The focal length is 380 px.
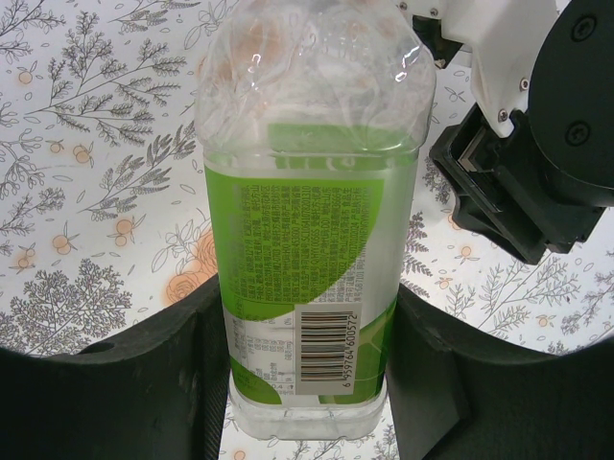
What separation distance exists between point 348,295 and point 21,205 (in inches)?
11.38

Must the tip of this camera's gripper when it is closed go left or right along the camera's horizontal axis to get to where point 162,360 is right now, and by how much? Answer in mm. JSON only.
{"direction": "left", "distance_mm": 29}

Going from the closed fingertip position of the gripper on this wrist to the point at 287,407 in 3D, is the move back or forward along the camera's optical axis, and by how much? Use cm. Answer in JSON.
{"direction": "back", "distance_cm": 3.5}

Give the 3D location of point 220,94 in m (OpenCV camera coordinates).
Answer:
(-0.018, -0.030, 0.083)

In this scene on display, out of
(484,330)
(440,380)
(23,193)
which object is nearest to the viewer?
(440,380)

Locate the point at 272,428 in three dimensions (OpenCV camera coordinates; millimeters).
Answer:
(-10, 63, 119)

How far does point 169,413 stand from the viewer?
0.08m

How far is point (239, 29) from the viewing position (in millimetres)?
86

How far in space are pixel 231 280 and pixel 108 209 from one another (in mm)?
229

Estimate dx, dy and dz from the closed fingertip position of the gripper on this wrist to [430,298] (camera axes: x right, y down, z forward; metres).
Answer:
(0.105, 0.038, 0.166)

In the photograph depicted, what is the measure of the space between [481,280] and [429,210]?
76 millimetres

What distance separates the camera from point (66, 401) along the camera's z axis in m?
0.05

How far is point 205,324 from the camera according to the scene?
0.10 metres

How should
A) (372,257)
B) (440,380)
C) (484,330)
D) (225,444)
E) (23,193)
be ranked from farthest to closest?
(484,330) > (225,444) > (23,193) > (372,257) > (440,380)

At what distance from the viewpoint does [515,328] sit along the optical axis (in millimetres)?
324

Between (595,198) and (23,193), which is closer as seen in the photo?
(595,198)

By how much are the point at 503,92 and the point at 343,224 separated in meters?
0.14

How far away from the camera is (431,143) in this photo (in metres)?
0.31

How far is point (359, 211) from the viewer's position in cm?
8.5

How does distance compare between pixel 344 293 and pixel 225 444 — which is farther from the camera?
pixel 225 444

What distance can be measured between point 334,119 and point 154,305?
25.7 centimetres

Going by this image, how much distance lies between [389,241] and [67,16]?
12.40 inches

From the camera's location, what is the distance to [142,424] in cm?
6.6

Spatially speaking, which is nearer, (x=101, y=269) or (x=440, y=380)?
(x=440, y=380)

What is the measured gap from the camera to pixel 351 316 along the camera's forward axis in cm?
9.7

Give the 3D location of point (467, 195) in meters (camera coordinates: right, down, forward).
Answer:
(0.101, -0.021, 0.230)

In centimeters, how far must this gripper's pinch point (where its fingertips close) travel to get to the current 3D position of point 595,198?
13.7
